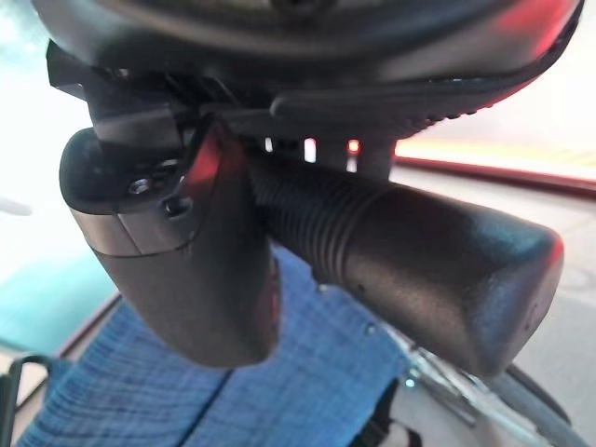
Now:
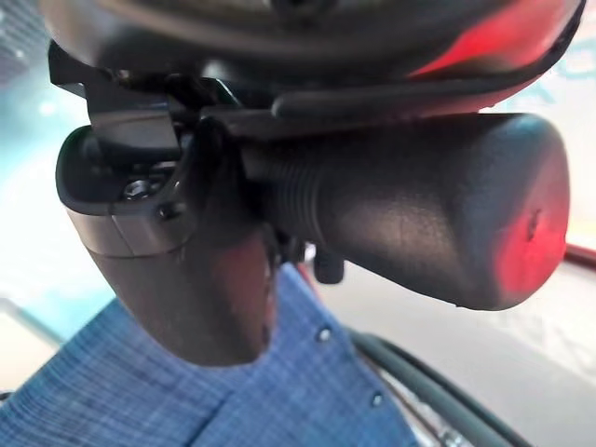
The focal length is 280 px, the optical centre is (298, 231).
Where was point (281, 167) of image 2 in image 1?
moved
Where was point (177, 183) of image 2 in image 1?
on the gripper
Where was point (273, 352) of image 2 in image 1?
hidden
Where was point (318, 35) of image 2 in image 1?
on the gripper
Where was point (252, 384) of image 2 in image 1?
hidden
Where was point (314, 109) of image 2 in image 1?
on the gripper
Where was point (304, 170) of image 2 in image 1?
moved
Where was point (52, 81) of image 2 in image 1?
on the gripper
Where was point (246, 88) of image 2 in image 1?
on the gripper
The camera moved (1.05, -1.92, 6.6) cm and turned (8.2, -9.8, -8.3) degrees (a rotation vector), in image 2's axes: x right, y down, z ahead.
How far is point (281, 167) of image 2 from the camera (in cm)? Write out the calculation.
In image 1: it moved, so can't triangulate
Depth by eye ≈ 7.0 cm
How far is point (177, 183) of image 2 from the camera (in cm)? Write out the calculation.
In image 1: it moves with the camera, so can't triangulate
Depth by eye ≈ 5.6 cm
